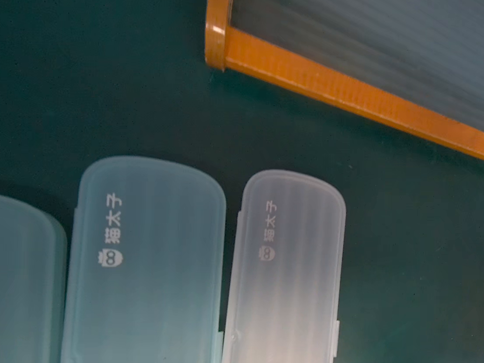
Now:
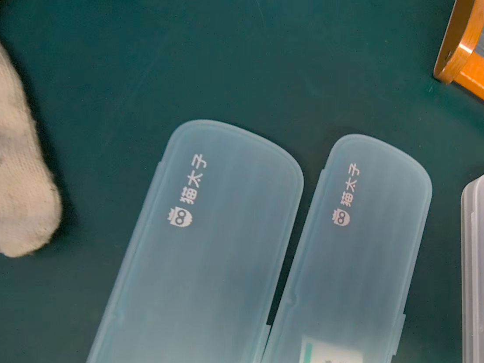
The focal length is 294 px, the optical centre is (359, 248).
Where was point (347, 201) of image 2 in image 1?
[114, 238]
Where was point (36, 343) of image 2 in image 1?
out of view
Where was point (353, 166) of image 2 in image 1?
[111, 197]
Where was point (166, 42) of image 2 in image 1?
out of view
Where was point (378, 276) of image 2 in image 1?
[176, 304]
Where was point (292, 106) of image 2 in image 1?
[20, 138]
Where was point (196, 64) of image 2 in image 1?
out of view
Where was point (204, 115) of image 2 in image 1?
out of view
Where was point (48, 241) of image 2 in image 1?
out of view
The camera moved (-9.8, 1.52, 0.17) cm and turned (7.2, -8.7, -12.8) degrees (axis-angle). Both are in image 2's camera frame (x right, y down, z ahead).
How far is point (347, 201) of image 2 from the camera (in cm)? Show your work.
Same point in image 1: (114, 238)
Lens distortion: small
Without the rotation = (114, 238) rotated by (-7.2, 8.7, 12.8) degrees = (186, 230)
Shift in x = 186 - 347 = -161 px
Pixels from centre = 186 - 359 = -173 px
Depth = (focal length * move right - pixels from centre * move ahead) / shift = (294 * (-9.8) - (-173) * 0.17) / (-161) = (-2881.2 - (-29.41)) / (-161) = -2851.79 / (-161) = 17.7 cm
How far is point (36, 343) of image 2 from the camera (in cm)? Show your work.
Same point in image 1: out of view, so can't triangulate
Estimated depth: about 14.3 cm
